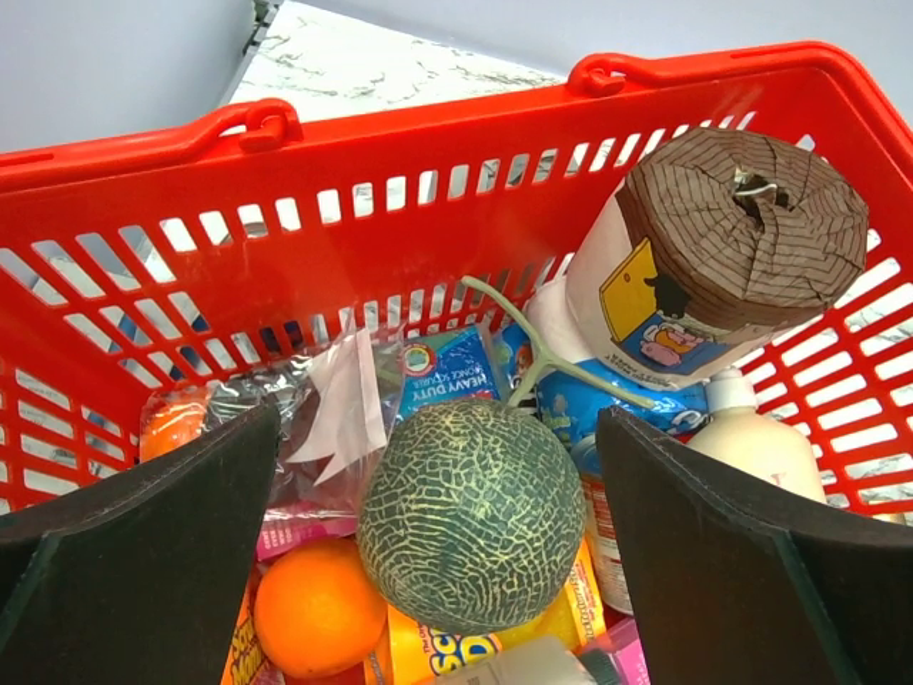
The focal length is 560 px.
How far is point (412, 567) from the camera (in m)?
0.251
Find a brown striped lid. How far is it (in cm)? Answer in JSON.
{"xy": [752, 221], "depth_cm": 25.2}
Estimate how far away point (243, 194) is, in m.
0.226
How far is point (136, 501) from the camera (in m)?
0.085
